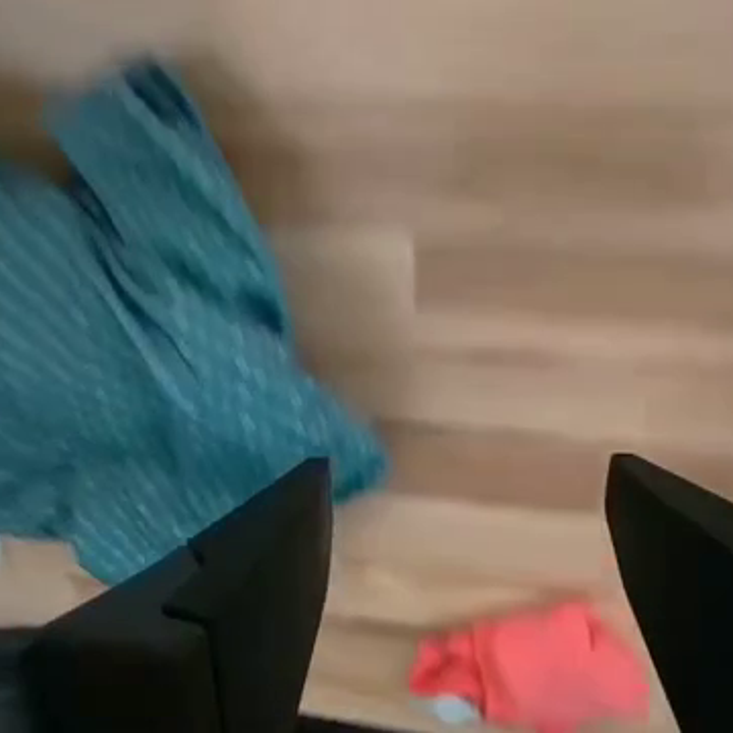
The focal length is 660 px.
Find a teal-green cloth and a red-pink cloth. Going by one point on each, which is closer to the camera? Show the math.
Teal-green cloth: at (27, 326), depth: about 23.0 cm
Red-pink cloth: at (538, 664), depth: about 34.8 cm
Comparison: 23.0 < 34.8
Closer to the camera: teal-green cloth
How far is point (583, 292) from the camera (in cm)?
26.4
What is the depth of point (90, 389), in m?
0.238
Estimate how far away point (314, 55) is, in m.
0.244
